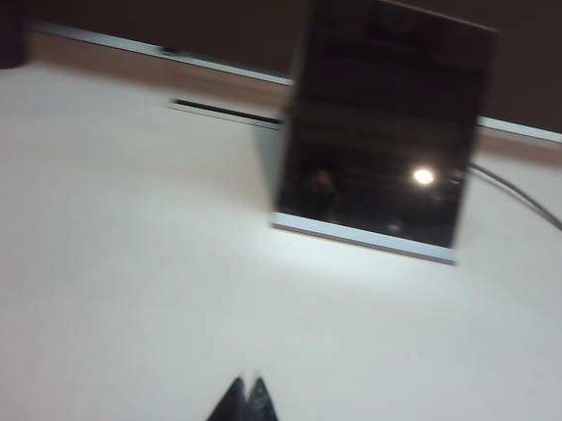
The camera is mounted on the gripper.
the depth at the point at (114, 148)? (Unit: inches) No need to be exact. Digits only. 20
What distance is there between the point at (318, 381) and the point at (179, 73)? (Unit: inches) No need to be exact. Digits only. 21
Is the point at (543, 276) at less than 8 inches from the camera? Yes or no? No.
Tell me how far into the scene the point at (179, 73) sits, measured from the camera. (Unit: inches) No need to be exact. Digits only. 27
which is deeper the point at (412, 360) or the point at (534, 325) point at (534, 325)
Estimate the true distance between the point at (114, 148) and the point at (534, 325). (Unit: inches) No need to be exact. Digits only. 18
Does the point at (318, 381) lie beyond 7.3 inches of the camera? Yes or no? Yes.
What's the as-the-crow-flies distance from the point at (412, 360) to the point at (527, 419)? (Unit: inches) No need to be exact. Digits only. 4
